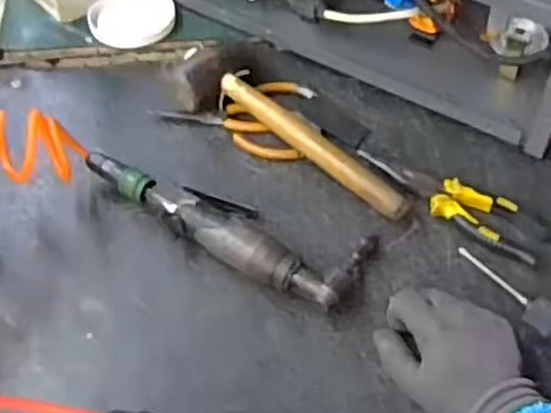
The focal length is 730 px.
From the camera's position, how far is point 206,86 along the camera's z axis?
77.6 cm

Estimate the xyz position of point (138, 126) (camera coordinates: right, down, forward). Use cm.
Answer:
(-14.8, -8.7, 80.0)

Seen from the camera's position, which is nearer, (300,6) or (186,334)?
(186,334)

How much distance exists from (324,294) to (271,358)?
7.2 centimetres

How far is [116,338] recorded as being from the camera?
2.129 ft

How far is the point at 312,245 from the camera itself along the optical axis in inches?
27.55

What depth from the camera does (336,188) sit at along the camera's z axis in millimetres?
728

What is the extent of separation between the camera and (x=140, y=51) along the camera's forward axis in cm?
86.3

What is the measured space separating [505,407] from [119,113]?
1.657ft

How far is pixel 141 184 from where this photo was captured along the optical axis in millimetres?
709

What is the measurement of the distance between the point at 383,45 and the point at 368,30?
0.093 feet

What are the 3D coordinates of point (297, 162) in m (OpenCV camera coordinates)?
(0.023, -0.045, 0.754)

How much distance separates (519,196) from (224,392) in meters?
0.34

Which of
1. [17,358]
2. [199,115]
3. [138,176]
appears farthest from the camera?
[199,115]

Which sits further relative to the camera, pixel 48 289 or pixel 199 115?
pixel 199 115

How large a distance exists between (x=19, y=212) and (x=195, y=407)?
0.28 m

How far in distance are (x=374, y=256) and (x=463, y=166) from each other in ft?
0.47

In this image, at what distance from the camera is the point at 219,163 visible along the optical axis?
76.1cm

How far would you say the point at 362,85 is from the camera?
2.675 feet

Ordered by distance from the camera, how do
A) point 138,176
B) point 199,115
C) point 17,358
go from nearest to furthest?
point 17,358, point 138,176, point 199,115

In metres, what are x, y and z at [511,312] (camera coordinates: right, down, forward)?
(0.205, 0.092, 0.626)

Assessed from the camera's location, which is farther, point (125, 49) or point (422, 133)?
point (125, 49)

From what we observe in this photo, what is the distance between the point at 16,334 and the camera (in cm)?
64.5
